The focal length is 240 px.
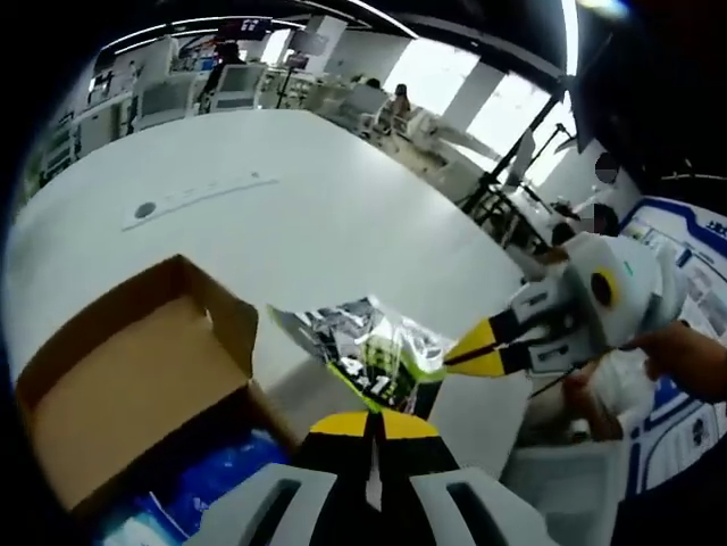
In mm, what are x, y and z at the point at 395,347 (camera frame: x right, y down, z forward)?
(15, 38, 181)

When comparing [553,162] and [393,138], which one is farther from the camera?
[393,138]

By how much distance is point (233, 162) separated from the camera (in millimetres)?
366

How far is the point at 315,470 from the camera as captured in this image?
0.056 meters

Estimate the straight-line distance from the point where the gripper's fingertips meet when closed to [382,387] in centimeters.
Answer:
3.8

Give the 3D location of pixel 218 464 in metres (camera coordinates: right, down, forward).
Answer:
(-0.100, 0.106, 0.101)

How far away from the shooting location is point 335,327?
0.568ft

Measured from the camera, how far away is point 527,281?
55.4 centimetres

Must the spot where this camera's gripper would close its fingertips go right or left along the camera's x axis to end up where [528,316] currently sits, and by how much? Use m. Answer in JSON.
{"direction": "right", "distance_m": 0.121}

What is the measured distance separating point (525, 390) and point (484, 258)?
1.016ft

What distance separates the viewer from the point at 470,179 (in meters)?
1.718

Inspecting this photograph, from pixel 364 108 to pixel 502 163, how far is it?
2168 millimetres

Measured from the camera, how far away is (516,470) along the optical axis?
0.708 ft

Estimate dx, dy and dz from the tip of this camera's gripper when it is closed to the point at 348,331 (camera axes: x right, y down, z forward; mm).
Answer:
(-18, -26, 50)

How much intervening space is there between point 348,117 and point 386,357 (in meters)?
2.796

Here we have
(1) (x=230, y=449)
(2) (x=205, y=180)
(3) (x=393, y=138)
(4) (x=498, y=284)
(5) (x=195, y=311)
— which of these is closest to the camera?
(1) (x=230, y=449)

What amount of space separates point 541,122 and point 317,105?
3183mm

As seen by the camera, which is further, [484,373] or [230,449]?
[484,373]

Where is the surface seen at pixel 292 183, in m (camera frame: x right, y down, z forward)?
(-0.153, -0.210, 0.387)

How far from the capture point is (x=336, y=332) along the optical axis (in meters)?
0.170

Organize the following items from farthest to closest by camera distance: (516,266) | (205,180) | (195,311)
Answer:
(516,266)
(205,180)
(195,311)

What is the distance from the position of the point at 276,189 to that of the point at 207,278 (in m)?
0.290

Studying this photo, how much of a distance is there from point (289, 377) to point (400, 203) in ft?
1.402

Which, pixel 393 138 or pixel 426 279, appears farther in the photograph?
pixel 393 138

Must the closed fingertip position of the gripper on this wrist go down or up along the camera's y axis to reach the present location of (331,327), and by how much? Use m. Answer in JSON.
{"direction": "up", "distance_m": 0.029}

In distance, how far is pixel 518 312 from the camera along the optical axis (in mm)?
164

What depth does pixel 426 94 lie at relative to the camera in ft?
10.618
